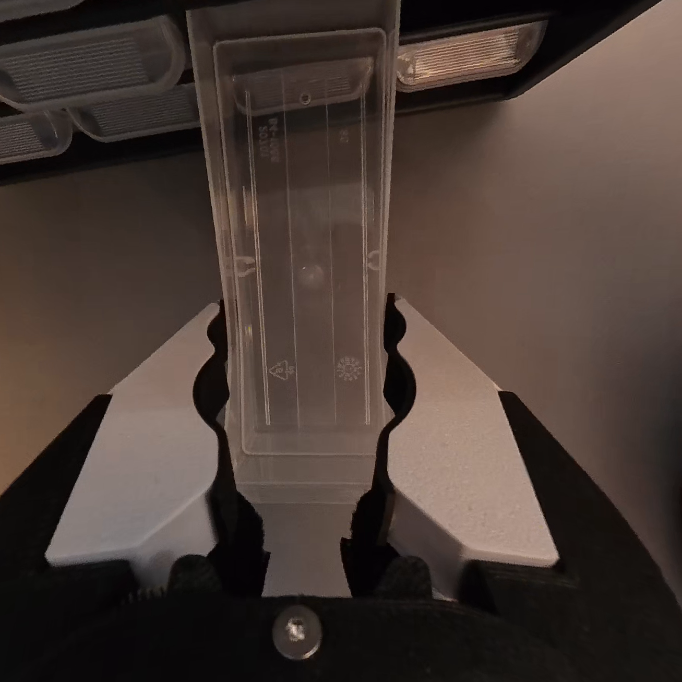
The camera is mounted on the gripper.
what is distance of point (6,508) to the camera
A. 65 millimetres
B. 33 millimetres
A.
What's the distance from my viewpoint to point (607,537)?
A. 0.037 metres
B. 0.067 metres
B.
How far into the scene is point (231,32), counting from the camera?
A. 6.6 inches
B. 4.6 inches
B.
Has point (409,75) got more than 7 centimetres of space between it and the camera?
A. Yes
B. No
A.
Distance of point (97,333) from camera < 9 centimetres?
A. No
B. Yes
A.
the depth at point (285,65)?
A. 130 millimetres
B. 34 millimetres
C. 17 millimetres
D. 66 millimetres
A.
